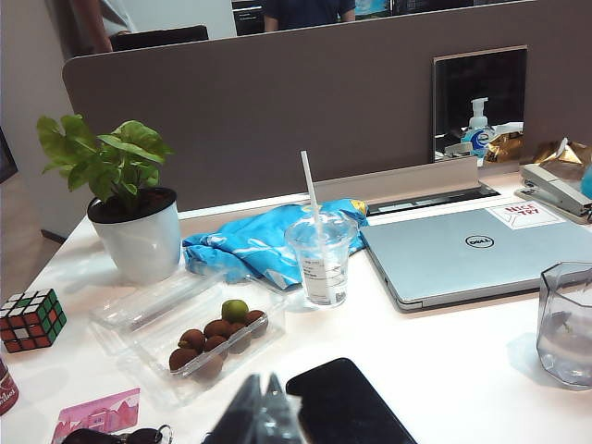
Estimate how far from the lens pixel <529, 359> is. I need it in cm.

Approx. 45.9 cm.

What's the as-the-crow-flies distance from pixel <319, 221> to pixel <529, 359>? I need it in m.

Approx. 0.291 m.

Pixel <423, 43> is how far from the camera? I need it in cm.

Approx. 83.3 cm.

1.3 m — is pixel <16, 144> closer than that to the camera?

No.

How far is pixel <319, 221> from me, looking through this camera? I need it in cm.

Approx. 56.7 cm.

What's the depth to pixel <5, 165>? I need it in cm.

Approx. 449.7 cm.

